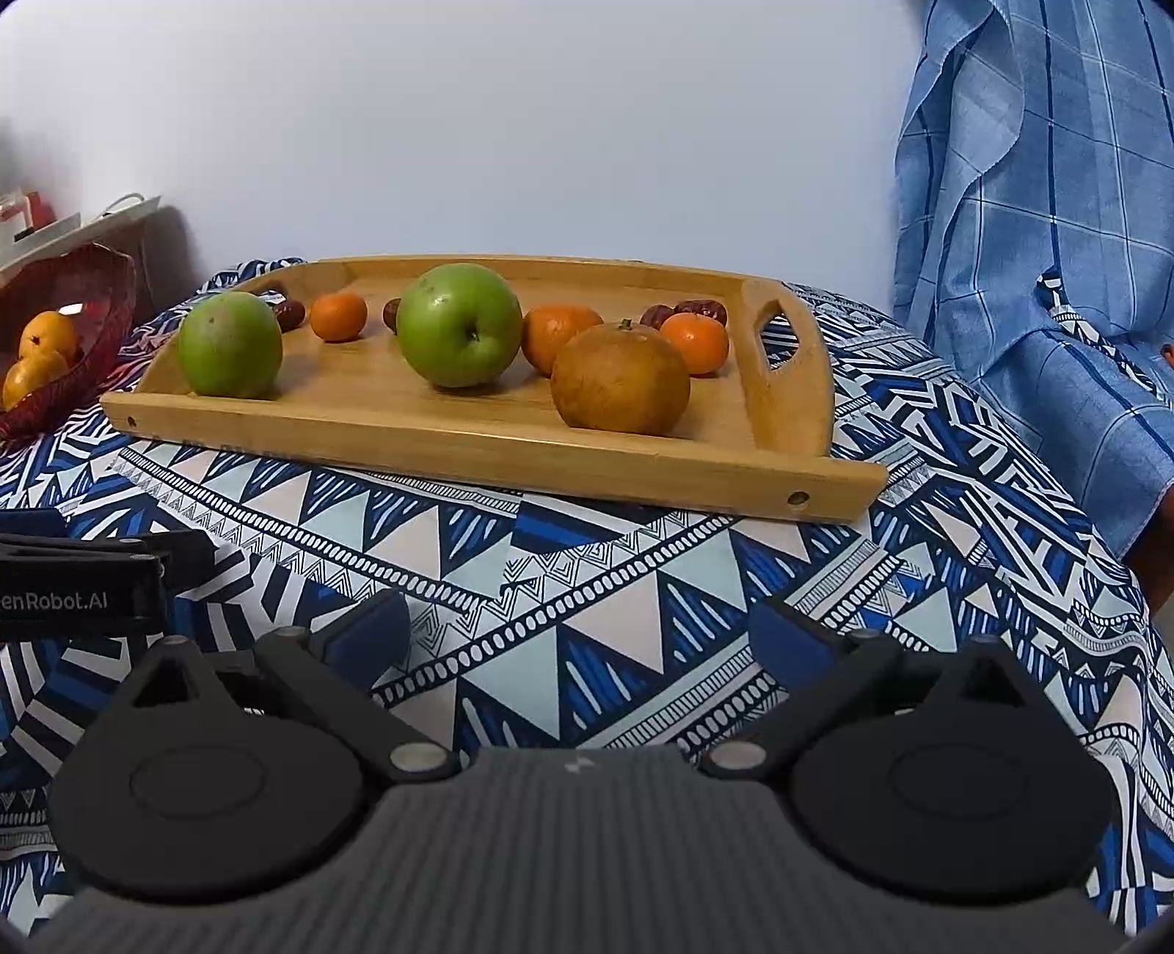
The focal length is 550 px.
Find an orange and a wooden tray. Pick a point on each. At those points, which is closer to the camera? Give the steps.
Orange: at (548, 326), depth: about 24.2 cm
Wooden tray: at (776, 468), depth: about 17.4 cm
Depths: 17.4 < 24.2
Answer: wooden tray
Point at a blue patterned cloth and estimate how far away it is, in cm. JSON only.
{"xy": [996, 200], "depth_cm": 37.1}
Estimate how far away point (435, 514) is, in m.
0.191
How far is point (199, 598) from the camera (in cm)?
15.3
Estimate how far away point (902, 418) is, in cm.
27.4
